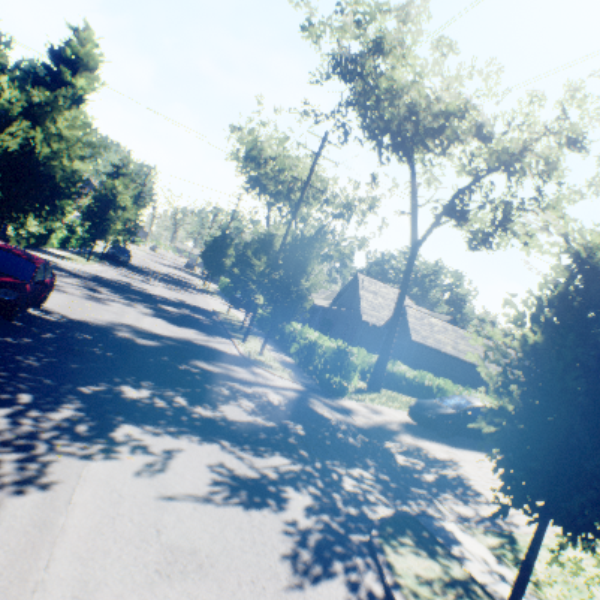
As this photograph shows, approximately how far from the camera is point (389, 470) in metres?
12.7

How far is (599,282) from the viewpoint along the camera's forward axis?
5.92 m

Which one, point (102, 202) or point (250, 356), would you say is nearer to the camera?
point (250, 356)

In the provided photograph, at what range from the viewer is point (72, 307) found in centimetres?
1879

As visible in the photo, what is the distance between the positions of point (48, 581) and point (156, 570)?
113 cm

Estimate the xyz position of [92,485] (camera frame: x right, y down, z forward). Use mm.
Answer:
(-2843, 2573, 7043)

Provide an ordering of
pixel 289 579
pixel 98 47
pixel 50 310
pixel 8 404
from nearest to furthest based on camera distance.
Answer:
pixel 289 579, pixel 8 404, pixel 50 310, pixel 98 47

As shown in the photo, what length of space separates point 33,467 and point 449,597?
6278 mm

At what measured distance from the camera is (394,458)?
14.2 m

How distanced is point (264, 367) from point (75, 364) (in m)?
9.44

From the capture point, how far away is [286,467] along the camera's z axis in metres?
10.3

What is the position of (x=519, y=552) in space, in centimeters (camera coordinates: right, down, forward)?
(487, 556, 1027)

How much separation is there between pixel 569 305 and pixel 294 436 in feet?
27.9

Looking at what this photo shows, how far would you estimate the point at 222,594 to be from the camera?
5716 mm

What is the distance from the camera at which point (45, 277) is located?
51.6 ft

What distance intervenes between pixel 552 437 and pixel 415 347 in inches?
1146

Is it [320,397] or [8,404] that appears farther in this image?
[320,397]

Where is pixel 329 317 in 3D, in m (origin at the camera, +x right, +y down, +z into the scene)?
(3.55, 1.98, 52.99)

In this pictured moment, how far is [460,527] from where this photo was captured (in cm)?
1027

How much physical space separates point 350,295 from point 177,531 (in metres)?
43.7

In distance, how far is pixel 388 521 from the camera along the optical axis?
918cm

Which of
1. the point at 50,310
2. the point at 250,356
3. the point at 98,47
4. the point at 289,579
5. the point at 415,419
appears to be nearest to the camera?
the point at 289,579
